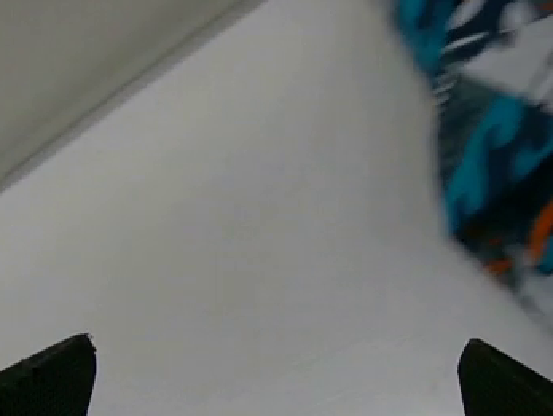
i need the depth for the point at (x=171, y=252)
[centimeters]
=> 52.5 centimeters
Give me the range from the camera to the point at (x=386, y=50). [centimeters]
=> 48.3 centimeters
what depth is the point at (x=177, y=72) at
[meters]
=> 0.580 meters
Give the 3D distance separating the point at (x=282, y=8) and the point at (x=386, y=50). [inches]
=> 4.3 inches
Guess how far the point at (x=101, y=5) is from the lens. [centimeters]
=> 53.4 centimeters
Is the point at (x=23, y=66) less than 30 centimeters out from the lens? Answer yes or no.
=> no
